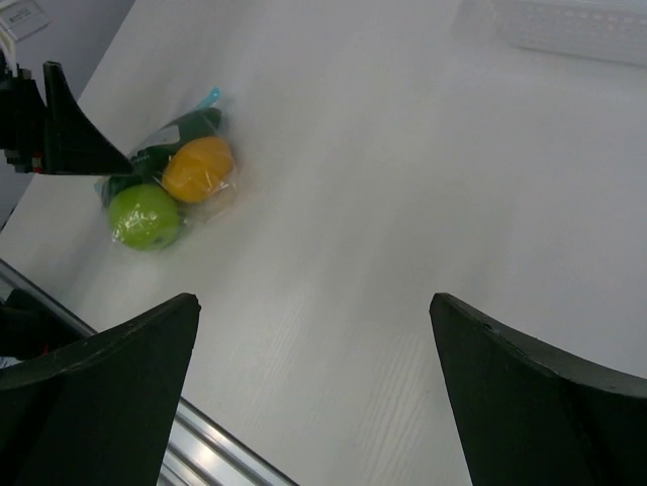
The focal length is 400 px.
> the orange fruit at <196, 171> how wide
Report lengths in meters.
0.065 meters
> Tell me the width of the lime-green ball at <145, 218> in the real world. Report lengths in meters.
0.080 meters
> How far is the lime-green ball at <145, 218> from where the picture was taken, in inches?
18.0 inches
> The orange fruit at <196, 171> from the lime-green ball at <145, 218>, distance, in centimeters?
8.0 centimeters
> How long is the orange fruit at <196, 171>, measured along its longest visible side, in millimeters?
92 millimeters
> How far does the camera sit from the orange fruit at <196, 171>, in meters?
0.465 meters
